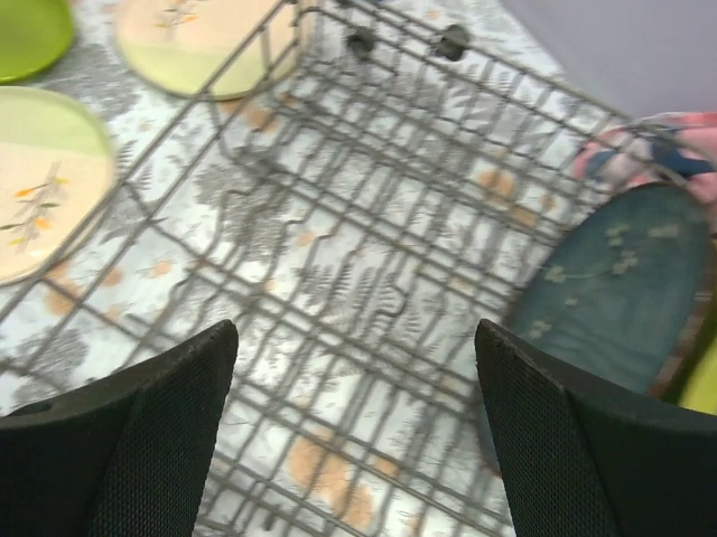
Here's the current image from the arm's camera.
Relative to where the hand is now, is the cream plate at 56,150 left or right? Left.
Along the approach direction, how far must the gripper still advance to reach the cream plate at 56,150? 0.271 m.
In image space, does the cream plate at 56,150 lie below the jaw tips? No.
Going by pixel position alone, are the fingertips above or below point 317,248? Below.
